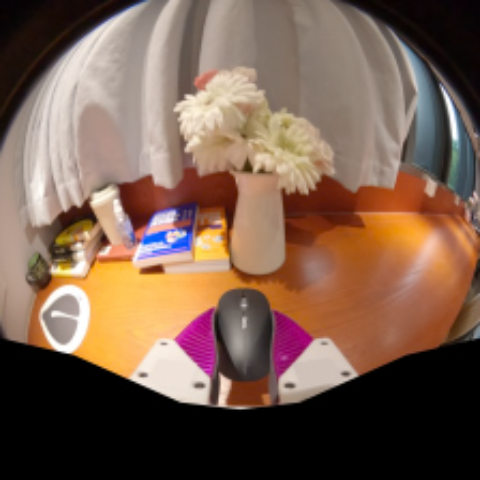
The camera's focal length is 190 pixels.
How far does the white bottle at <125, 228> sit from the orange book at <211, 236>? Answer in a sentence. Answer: The straight-line distance between the orange book at <211, 236> and the white bottle at <125, 228> is 21.7 centimetres.
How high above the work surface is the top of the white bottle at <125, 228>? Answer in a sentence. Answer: The top of the white bottle at <125, 228> is 15.4 centimetres above the work surface.
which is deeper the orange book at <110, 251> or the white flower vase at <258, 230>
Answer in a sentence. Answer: In this photo, of the orange book at <110, 251> and the white flower vase at <258, 230>, the more distant one is the orange book.
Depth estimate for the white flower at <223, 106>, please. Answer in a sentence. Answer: Seen from the camera, the white flower at <223, 106> lies at a depth of 17.2 centimetres.
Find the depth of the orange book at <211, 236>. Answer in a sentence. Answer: The orange book at <211, 236> appears at a camera distance of 44.3 centimetres.
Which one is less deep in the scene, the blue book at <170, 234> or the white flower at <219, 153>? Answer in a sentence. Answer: Of the blue book at <170, 234> and the white flower at <219, 153>, the camera is closer to the white flower.
